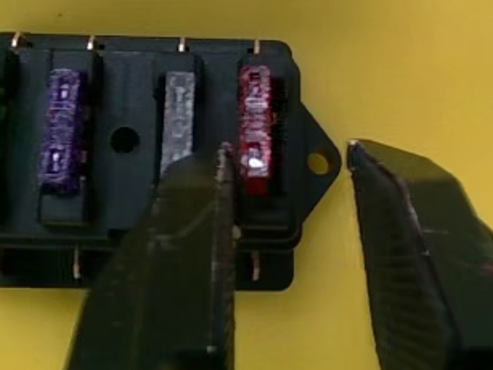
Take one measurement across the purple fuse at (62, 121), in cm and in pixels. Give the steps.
Physical size ≈ 2.1 cm
Endpoints: (59, 192), (65, 69)
Apparent size = √((65 − 59)² + (192 − 69)²) = 123 px
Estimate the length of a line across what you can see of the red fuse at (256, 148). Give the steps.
Physical size ≈ 2.3 cm
Endpoints: (256, 66), (256, 195)
Apparent size = 195 − 66 = 129 px
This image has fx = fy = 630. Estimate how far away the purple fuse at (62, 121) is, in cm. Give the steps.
Depth = focal length × physical size / apparent size = 630 × 2.1 / 123 = 10.8 cm
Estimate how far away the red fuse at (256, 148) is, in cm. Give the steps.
Depth = focal length × physical size / apparent size = 630 × 2.3 / 129 = 11.2 cm
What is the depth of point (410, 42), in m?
0.137
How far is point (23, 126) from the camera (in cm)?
11.4
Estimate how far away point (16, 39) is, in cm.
12.4
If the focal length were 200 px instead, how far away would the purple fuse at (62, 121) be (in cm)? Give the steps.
Depth = focal length × physical size / apparent size = 200 × 2.1 / 123 = 3.4 cm
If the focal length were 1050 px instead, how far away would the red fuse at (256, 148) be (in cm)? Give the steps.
Depth = focal length × physical size / apparent size = 1050 × 2.3 / 129 = 18.7 cm
